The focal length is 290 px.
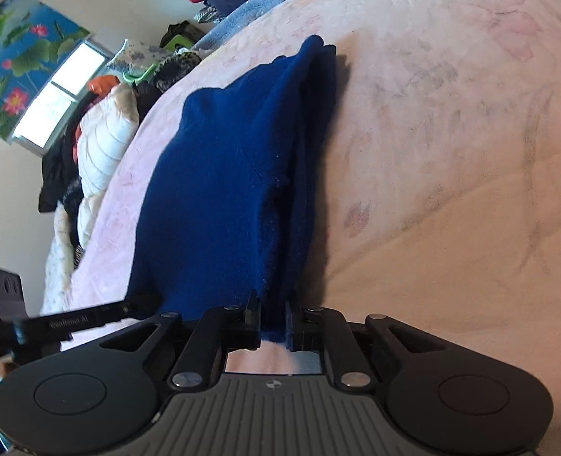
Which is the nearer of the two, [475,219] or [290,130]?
[475,219]

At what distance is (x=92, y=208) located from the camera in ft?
2.340

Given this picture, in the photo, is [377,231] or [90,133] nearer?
[377,231]

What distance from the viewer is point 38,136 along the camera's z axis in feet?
5.033

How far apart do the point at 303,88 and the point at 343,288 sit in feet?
0.462

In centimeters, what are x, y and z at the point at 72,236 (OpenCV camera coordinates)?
(-79.5, 3.3, 87.5)

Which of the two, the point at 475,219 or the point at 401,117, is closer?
the point at 475,219

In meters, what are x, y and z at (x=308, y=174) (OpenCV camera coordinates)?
(0.018, -0.035, 0.183)

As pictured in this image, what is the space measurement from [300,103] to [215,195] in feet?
0.290

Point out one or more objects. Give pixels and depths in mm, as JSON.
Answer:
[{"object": "white quilted cover", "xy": [103, 141], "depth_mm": 682}, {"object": "blue cloth", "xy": [230, 171], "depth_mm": 195}]

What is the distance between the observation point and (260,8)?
62.0 centimetres

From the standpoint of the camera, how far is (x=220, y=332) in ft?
0.265

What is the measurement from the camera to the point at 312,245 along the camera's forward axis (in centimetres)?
15.8

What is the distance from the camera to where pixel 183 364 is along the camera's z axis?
0.060m

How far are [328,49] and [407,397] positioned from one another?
0.243m

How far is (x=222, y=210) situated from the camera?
0.188 m

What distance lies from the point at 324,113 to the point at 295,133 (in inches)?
1.69

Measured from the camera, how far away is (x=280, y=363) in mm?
144
